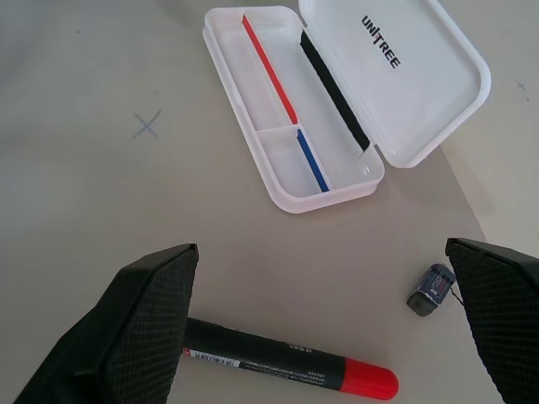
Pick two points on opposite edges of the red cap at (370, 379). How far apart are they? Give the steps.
True size ≈ 1.5 cm
Edges: (367, 396), (373, 366)
Size in pixels = √((373 − 367)² + (396 − 366)²) = 31 px
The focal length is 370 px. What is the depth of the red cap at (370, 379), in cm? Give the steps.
Distance from the camera = focal length × true size / size in pixels = 370 × 1.5 / 31 = 17.9 cm
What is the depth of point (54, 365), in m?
0.055
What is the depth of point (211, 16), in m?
0.288
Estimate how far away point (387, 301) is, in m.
0.227
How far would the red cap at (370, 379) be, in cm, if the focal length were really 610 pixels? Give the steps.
Distance from the camera = focal length × true size / size in pixels = 610 × 1.5 / 31 = 29.5 cm
